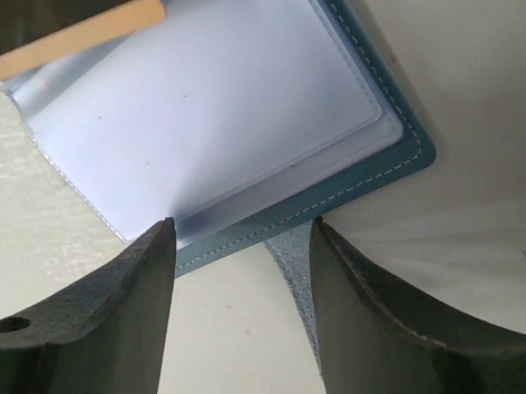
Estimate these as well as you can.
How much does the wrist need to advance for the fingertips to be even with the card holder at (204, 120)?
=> Looks like 0.5 inches.
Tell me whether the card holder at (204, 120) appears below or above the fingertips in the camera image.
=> The card holder at (204, 120) appears above the fingertips in the camera image.
